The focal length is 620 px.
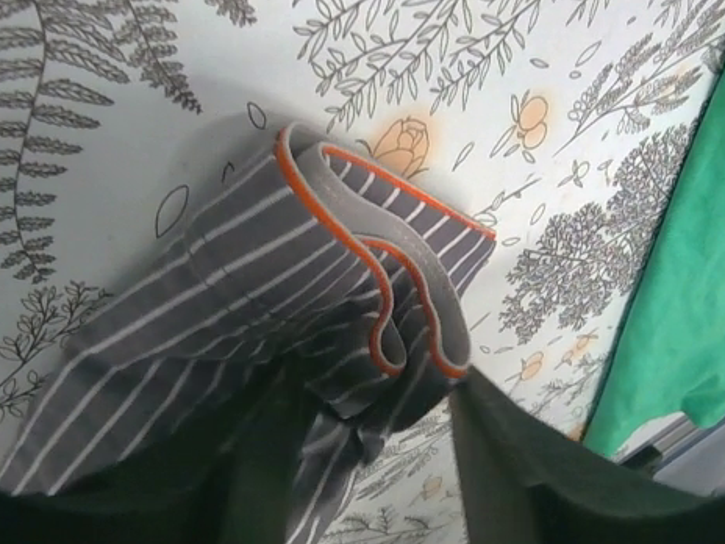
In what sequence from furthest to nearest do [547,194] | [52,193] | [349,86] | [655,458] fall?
[655,458] → [547,194] → [349,86] → [52,193]

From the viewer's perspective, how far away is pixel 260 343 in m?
0.13

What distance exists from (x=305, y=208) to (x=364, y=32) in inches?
1.69

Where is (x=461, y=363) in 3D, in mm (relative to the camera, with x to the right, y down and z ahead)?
(21, 20, 131)

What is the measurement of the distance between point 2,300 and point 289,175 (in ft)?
0.20

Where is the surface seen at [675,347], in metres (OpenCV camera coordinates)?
(0.148, 0.036, 0.282)

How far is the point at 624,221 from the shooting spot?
225 millimetres

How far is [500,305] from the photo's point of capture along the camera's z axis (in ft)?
0.70

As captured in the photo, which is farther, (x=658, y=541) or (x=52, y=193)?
(x=52, y=193)

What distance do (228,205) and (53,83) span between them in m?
0.04

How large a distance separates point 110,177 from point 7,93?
0.02 metres

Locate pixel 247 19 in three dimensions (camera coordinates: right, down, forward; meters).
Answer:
(-0.021, -0.046, 0.115)

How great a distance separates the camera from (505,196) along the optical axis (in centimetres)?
18.1

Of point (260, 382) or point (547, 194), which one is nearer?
point (260, 382)

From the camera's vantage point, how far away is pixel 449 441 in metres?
0.25

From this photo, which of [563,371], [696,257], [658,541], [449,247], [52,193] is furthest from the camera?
[563,371]

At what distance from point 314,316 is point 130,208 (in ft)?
0.14

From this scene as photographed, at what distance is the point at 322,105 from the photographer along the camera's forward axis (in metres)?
0.13

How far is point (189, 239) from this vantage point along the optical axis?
0.390 ft

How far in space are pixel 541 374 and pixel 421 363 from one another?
0.474 feet

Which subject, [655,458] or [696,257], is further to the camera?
[655,458]

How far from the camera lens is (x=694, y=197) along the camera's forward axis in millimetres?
227

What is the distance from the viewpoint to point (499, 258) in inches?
7.74
